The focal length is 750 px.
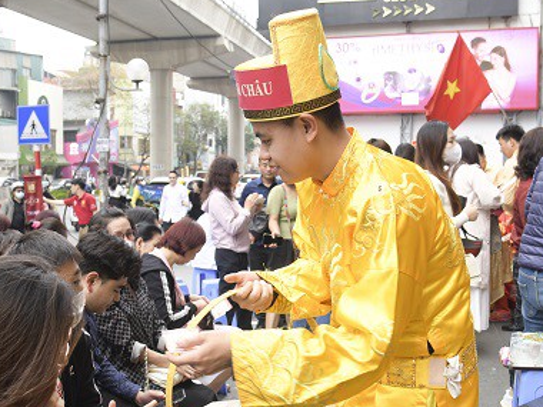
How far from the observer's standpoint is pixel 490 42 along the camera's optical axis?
20.7 meters

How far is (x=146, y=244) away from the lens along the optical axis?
5773 millimetres

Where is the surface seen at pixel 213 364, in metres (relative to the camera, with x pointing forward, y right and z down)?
(1.69, -0.13, 0.37)

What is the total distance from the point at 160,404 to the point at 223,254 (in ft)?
12.1

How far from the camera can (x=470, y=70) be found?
6.79 metres

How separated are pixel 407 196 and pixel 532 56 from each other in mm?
20021

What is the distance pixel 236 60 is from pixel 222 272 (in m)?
32.8

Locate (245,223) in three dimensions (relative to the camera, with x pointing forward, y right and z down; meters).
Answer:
(7.29, -0.26, 0.20)

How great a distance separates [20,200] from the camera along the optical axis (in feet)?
42.3

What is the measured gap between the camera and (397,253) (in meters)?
1.76

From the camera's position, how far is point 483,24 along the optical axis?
69.1 ft

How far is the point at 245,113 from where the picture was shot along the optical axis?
193cm

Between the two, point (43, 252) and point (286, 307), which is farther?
point (43, 252)

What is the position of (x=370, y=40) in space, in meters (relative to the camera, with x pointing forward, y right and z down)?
(21.33, 2.78, -4.57)

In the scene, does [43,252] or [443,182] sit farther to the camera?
[443,182]

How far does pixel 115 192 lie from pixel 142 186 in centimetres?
522

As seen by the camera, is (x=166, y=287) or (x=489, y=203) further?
(x=489, y=203)

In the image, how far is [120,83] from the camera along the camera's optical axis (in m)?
65.3

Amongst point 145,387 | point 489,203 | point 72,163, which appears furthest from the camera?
point 72,163

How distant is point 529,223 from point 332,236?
9.95 feet

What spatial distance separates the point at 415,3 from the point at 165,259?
1761 cm

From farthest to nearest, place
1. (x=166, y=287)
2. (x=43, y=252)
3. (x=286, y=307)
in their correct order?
(x=166, y=287), (x=43, y=252), (x=286, y=307)

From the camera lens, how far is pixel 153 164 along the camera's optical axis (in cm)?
3677
